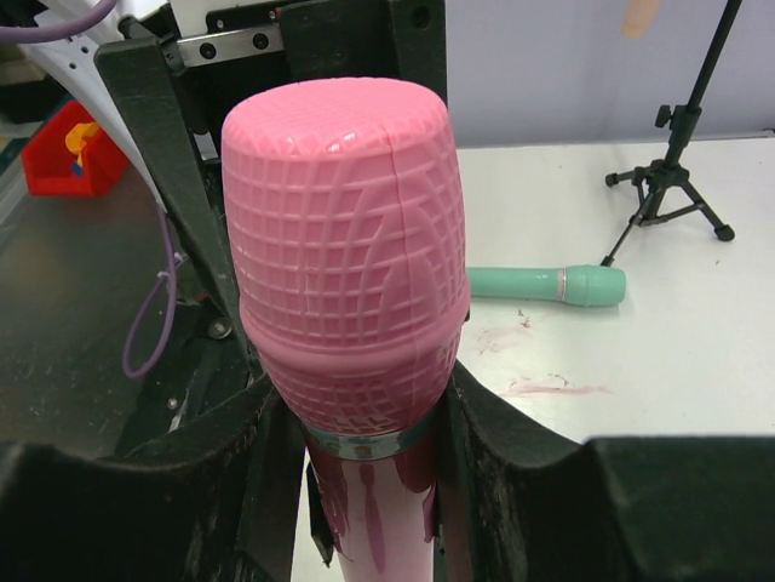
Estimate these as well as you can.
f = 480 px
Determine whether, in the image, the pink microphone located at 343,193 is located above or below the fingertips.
above
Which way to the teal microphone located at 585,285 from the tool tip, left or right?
right
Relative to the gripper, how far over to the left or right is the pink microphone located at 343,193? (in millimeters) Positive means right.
-1
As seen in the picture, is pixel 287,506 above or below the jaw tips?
below
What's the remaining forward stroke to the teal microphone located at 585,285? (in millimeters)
249
